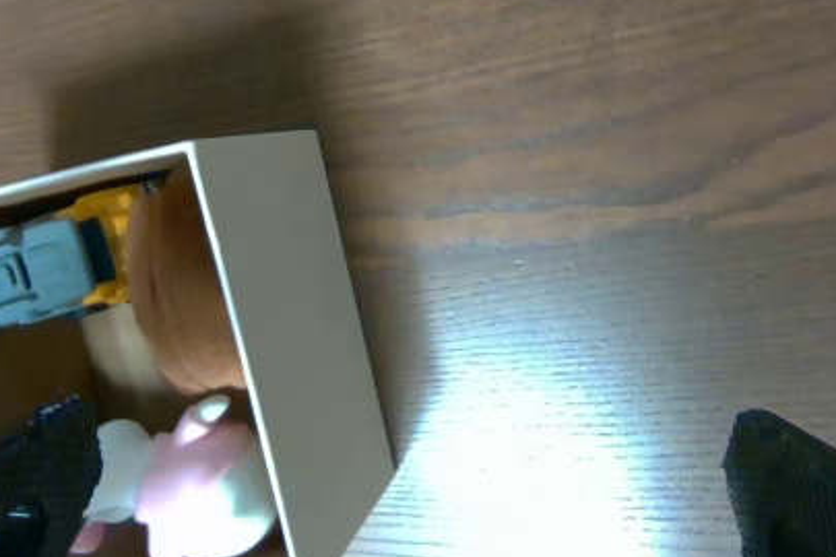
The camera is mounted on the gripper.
### vertical offset of the pink toy from the tool axis in the gripper's frame (mm)? Tell me briefly.
Approximately 164 millimeters down.

### how far do I still have to push forward to be even with the pink toy
I need it in mm. Tell me briefly.
Looks like 150 millimeters.

### Could you work out how far sideways the hand has to go to line up with the pink toy (mm)? Tell me briefly.
Looks like 100 millimeters to the left.

